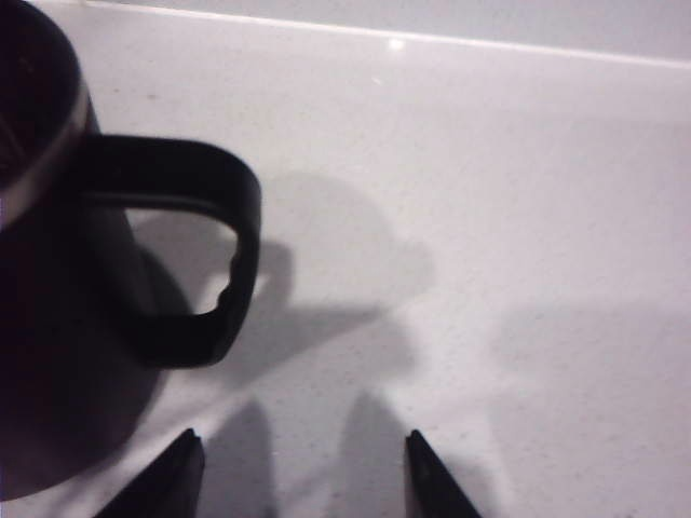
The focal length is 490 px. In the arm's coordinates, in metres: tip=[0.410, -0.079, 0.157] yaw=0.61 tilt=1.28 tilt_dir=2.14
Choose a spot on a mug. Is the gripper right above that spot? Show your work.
Mug: pixel (65, 323)
Going straight down, the gripper lands: below the picture
Gap right in the picture: about -0.052 m
Gap up in the picture: about 0.020 m
Picture right, in the arm's axes = (cos(yaw), sin(yaw)) = (cos(0.61), sin(0.61)) = (0.820, 0.573)
Picture up, in the arm's axes = (-sin(yaw), cos(yaw)) = (-0.573, 0.820)
Move = gap right * picture right + gap up * picture up = -0.052 * (0.820, 0.573) + 0.020 * (-0.573, 0.820) = (-0.054, -0.013) m
New position = tip + move = (0.410, -0.079) + (-0.054, -0.013) = (0.356, -0.092) m
Length of the move = sqrt((-0.054)^2 + (-0.013)^2) = 0.056 m
Lined up (within 0.02 m)? 0.056 >= 0.02, so no
